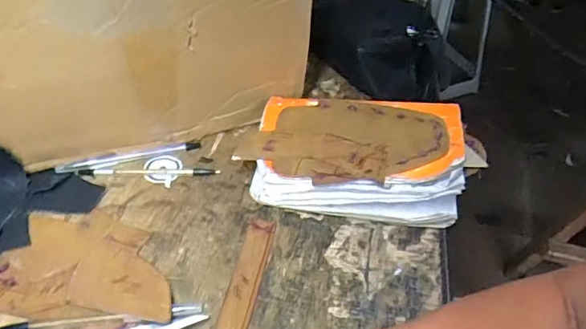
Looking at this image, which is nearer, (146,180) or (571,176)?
(146,180)

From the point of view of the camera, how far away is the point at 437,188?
1.428ft

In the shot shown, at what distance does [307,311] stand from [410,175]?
154 millimetres

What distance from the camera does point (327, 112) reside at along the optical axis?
498 millimetres

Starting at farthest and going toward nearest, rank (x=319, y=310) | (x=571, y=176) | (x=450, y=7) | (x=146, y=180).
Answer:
(x=450, y=7) → (x=571, y=176) → (x=146, y=180) → (x=319, y=310)

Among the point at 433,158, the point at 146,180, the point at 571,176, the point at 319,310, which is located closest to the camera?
the point at 319,310

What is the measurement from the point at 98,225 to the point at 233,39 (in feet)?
0.711

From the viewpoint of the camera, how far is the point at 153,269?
41.5 centimetres

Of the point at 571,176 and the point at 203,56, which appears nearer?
the point at 203,56

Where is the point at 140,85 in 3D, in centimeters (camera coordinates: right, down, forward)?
(-14.3, -7.4, 45.3)

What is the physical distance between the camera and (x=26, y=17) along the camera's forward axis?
1.228 feet

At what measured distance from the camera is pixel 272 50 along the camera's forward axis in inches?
19.79

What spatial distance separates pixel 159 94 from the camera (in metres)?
0.469

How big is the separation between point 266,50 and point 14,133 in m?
0.251

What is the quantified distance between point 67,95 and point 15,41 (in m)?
0.063

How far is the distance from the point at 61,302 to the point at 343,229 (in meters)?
0.248

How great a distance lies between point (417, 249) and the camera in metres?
0.442

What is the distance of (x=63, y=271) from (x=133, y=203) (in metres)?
0.091

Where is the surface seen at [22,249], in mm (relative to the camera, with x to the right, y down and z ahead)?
(-238, 75, 423)

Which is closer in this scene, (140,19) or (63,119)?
(140,19)

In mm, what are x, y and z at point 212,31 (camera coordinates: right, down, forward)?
(-74, -122, 444)

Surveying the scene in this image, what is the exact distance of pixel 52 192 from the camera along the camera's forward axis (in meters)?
0.471

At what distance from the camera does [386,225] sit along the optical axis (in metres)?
0.460
